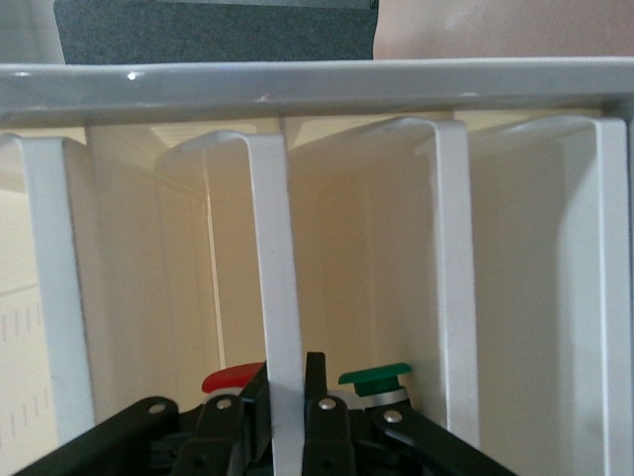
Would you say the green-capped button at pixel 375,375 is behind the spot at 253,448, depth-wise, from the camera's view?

Yes.

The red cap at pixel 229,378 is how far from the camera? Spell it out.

Eighteen centimetres.

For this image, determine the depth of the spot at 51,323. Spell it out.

Twelve centimetres.

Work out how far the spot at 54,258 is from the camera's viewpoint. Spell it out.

Twelve centimetres.

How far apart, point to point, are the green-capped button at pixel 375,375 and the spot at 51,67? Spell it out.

Eighteen centimetres.

